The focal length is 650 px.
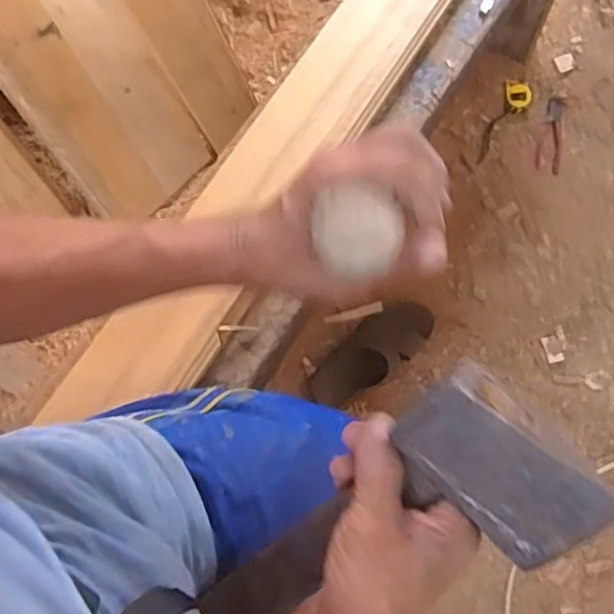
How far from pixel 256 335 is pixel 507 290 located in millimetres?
818

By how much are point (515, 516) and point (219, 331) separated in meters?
0.364

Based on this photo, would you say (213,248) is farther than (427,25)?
No

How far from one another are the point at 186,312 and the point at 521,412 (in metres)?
0.378

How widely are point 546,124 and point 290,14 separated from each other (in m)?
0.611

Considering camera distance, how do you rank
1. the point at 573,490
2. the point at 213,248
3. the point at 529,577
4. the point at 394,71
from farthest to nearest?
the point at 529,577
the point at 394,71
the point at 213,248
the point at 573,490

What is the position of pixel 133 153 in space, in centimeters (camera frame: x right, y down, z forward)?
(-26.3, -23.4, 96.0)

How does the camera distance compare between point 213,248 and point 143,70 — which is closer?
point 213,248

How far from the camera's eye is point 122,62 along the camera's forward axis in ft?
2.878

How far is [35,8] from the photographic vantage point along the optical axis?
0.772 metres

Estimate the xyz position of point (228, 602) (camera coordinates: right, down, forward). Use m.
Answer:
(-0.058, 0.216, 0.503)

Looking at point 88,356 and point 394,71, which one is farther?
point 394,71

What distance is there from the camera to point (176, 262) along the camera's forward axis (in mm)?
390

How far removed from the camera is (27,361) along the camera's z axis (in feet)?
2.971

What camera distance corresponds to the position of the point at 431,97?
74.1cm

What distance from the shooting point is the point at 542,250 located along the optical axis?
52.52 inches

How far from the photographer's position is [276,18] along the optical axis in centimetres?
123.5

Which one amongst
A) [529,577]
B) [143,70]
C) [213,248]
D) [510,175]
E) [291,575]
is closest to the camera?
[213,248]

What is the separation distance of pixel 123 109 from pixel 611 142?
1051mm

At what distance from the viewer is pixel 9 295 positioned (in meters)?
0.376

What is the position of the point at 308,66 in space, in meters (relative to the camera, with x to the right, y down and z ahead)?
(0.002, -0.271, 0.706)

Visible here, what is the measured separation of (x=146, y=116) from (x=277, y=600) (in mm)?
714

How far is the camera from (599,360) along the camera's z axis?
1274mm
